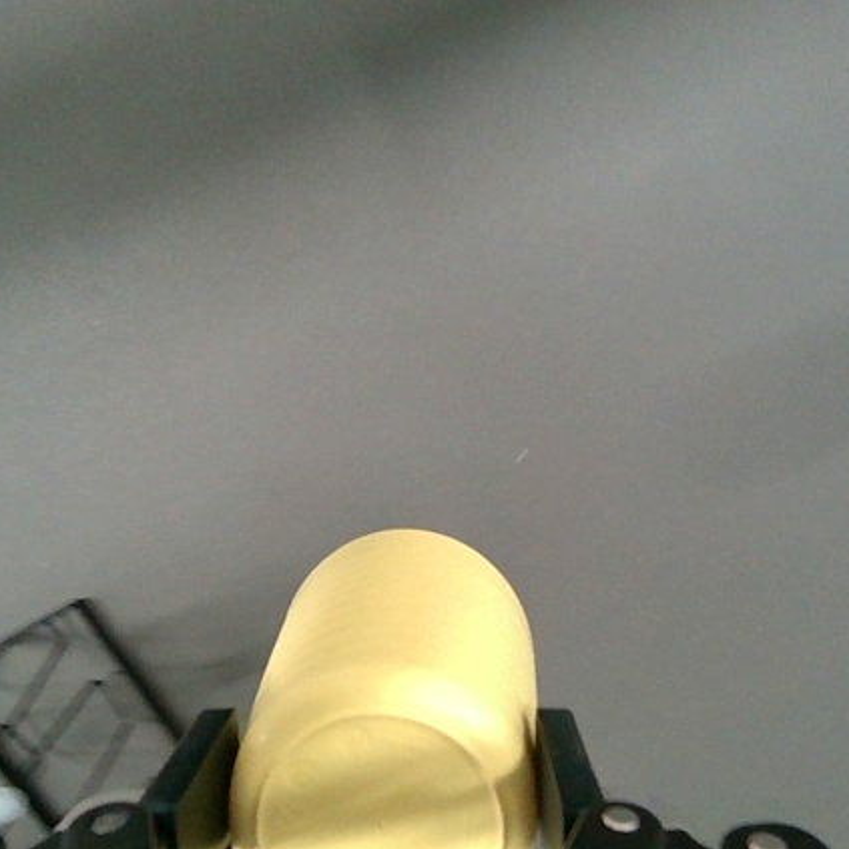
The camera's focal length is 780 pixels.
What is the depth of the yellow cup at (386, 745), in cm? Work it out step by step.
Actual size ≈ 5.2 cm
Edge pixels: (241, 745), (532, 745)
Apparent size = 532 − 241 = 291 px
Distance = focal length × actual size ÷ apparent size = 780 × 5.2 ÷ 291 = 13.9 cm
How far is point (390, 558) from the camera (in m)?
0.18
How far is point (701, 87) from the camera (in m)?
0.44
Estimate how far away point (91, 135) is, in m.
0.45
